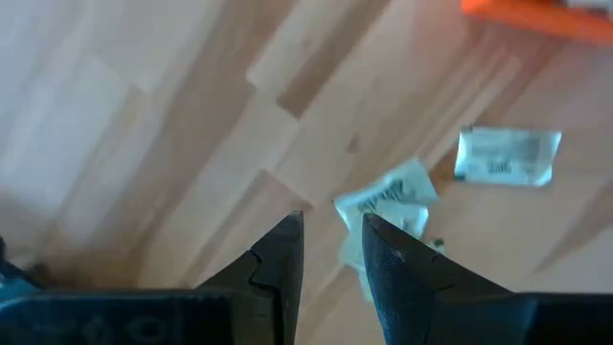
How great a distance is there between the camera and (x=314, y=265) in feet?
0.728

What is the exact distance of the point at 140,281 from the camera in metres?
0.232

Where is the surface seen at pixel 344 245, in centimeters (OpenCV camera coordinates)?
(2.5, 4.9, 21.7)

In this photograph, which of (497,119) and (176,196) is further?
(176,196)

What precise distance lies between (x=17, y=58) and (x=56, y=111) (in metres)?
0.039

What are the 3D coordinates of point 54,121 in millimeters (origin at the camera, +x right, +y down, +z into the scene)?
(-173, -37, 209)

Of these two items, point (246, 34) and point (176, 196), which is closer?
point (246, 34)

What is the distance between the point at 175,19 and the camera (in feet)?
0.629

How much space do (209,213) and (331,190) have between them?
87 millimetres

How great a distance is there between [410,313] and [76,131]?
0.238 meters

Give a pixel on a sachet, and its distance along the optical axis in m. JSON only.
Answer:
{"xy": [383, 203], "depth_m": 0.206}

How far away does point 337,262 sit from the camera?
8.68 inches

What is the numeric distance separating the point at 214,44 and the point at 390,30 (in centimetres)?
10.9

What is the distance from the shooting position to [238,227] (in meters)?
0.219

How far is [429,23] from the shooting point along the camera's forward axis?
0.186m

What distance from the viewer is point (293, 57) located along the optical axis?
19.4 centimetres

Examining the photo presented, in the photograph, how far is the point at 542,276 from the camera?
0.707 feet
